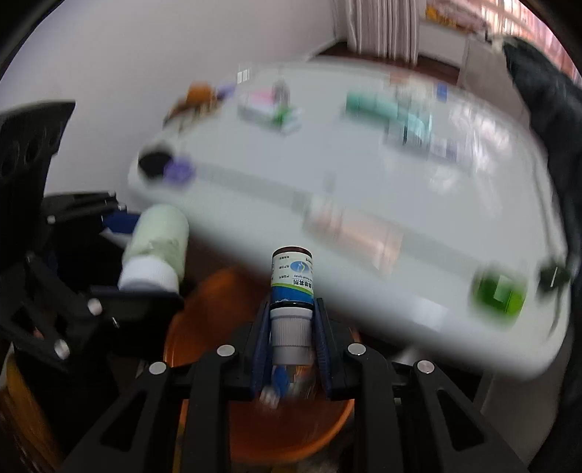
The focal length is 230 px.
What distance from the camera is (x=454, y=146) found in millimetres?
225

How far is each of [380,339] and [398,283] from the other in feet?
0.157

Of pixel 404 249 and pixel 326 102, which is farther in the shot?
pixel 326 102

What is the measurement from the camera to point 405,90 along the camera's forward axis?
30.4 cm

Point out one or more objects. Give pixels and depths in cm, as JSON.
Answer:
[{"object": "small blue-and-white spray bottle", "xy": [292, 277], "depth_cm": 10.8}]

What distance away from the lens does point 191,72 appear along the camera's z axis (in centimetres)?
52.6

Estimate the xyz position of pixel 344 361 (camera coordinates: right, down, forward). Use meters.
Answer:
(0.019, 0.044, 0.070)

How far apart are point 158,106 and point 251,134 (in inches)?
17.77

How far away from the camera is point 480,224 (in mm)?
169

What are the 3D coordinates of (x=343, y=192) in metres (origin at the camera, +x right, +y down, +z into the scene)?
(0.049, -0.042, 0.209)

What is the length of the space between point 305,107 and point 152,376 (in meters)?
0.350

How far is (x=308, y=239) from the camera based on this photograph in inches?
7.46

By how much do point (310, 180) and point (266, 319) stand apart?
0.161 meters

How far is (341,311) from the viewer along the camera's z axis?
0.547ft

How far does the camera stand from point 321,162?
23.3cm

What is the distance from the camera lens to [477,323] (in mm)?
127

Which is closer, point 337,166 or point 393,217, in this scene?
point 393,217

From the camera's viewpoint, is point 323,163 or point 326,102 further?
point 326,102
